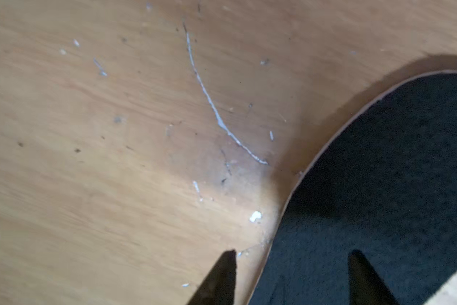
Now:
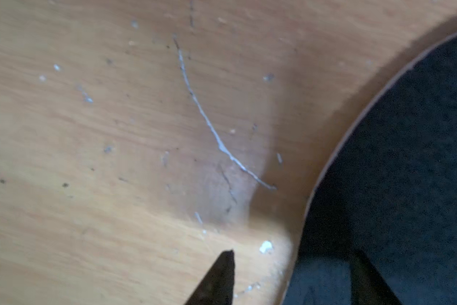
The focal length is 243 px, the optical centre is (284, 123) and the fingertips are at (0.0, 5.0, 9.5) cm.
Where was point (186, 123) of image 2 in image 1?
[189, 99]
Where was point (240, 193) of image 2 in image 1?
[235, 166]
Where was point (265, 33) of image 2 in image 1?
[264, 22]
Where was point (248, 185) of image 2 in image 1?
[243, 159]
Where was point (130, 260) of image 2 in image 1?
[132, 222]
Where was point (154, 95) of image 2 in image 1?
[162, 73]
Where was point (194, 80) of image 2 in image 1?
[199, 61]
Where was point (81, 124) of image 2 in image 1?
[95, 95]
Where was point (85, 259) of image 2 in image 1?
[90, 220]
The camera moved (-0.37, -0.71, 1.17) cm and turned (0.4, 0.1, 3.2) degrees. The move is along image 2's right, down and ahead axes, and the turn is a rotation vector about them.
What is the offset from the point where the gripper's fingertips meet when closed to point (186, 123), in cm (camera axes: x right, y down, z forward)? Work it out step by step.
Match in image 1: (189, 99)
Lens distortion: small, but non-square pixels can throw off triangulation
Estimated depth ≈ 10.0 cm
Right of the camera = (x - centre x) * depth / focal length = (186 - 284) * 10.0 / 243 = -4.0 cm
Down from the camera = (y - centre y) * depth / focal length = (123 - 123) * 10.0 / 243 = 0.0 cm
Offset = (right, down, depth) - fingertips = (-4.0, 0.0, 10.0) - (0.0, 5.0, 9.5) = (-4.0, -5.0, 0.5) cm
Would closing now pinch that exact spot? no
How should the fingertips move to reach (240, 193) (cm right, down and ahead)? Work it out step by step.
Match in image 1: (235, 166)
Lens distortion: small, but non-square pixels can throw off triangulation
Estimated depth ≈ 10.5 cm
Right of the camera ≈ -1.9 cm
Down from the camera ≈ 2.8 cm
Offset = (right, down, depth) - fingertips = (-1.9, 2.8, 10.5) - (0.0, 5.0, 9.5) = (-1.9, -2.2, 1.0) cm
Would closing now pinch that exact spot? no
